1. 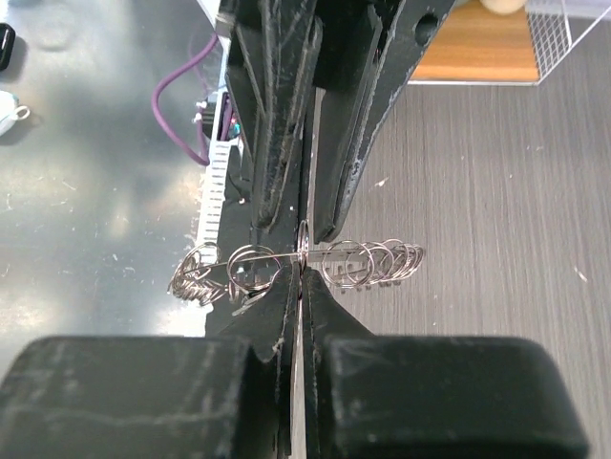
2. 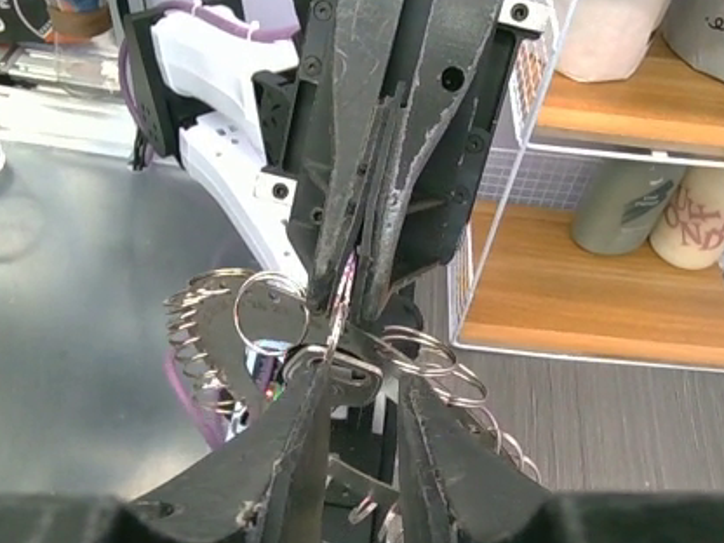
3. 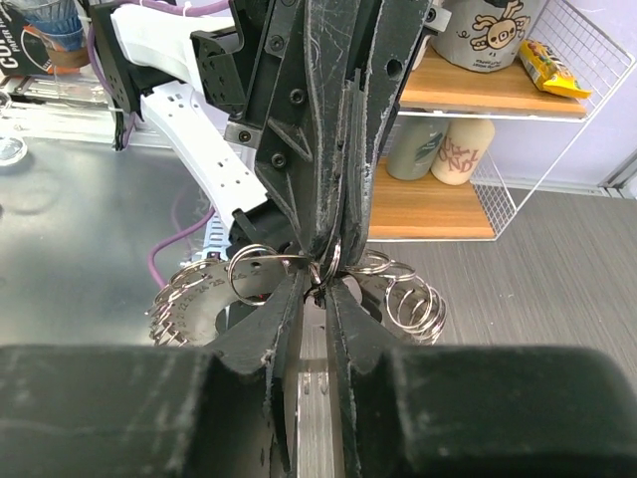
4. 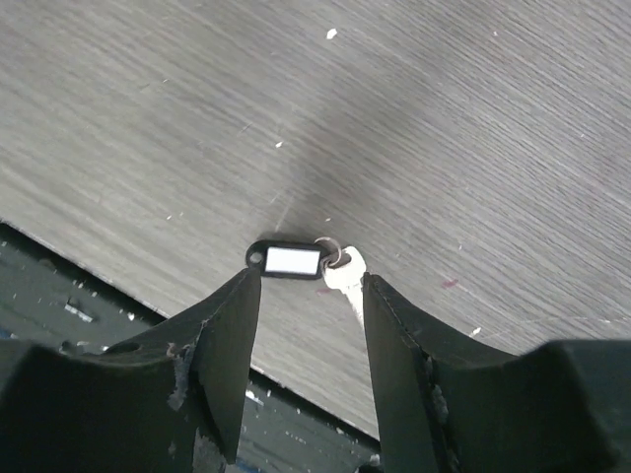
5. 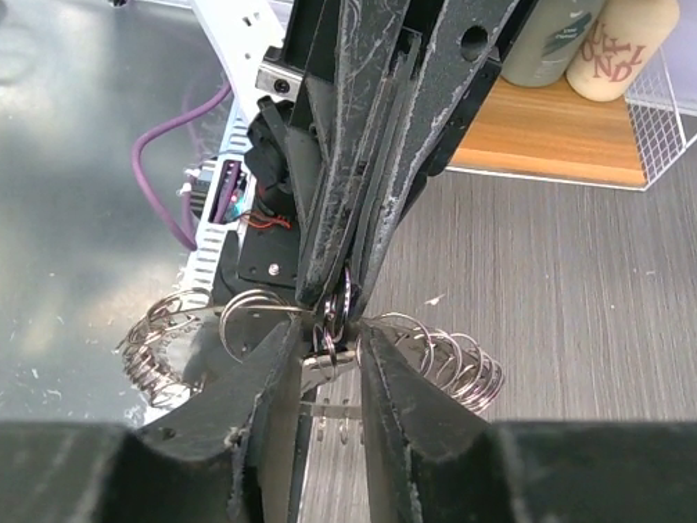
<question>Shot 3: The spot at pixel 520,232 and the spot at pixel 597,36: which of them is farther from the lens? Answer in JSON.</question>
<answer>{"answer": "spot at pixel 520,232"}</answer>
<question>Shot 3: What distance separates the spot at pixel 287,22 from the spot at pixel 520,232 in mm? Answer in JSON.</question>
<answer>{"answer_mm": 655}</answer>
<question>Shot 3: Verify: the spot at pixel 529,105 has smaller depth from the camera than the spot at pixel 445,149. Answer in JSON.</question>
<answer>{"answer": true}</answer>
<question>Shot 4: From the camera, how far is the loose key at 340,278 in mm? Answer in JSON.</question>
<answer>{"answer_mm": 224}</answer>
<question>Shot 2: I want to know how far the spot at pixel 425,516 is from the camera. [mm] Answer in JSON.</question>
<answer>{"answer_mm": 80}</answer>
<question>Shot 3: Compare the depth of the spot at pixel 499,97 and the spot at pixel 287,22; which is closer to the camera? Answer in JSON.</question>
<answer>{"answer": "spot at pixel 287,22"}</answer>
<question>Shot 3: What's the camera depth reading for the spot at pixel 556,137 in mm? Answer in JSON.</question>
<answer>{"answer_mm": 735}</answer>
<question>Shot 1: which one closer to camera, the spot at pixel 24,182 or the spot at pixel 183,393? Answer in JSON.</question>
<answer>{"answer": "spot at pixel 183,393"}</answer>
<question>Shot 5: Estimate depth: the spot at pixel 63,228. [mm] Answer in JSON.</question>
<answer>{"answer_mm": 514}</answer>
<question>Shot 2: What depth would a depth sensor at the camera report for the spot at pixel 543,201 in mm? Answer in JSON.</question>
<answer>{"answer_mm": 747}</answer>
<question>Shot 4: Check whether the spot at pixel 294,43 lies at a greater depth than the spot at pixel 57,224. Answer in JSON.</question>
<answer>{"answer": false}</answer>
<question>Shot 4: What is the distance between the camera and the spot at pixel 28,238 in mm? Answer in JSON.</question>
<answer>{"answer_mm": 235}</answer>
